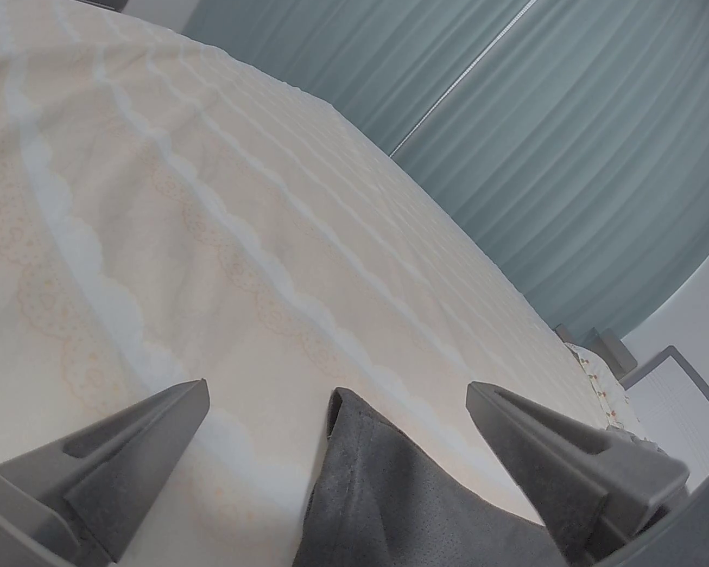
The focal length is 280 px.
- the point at <575, 133> camera range: 39.6 inches
- depth of the point at <469, 131>: 44.7 inches
- depth to the point at <254, 304>: 4.7 inches
- greater camera distance (the point at <324, 145>, the point at <253, 36>): The point at <253, 36>
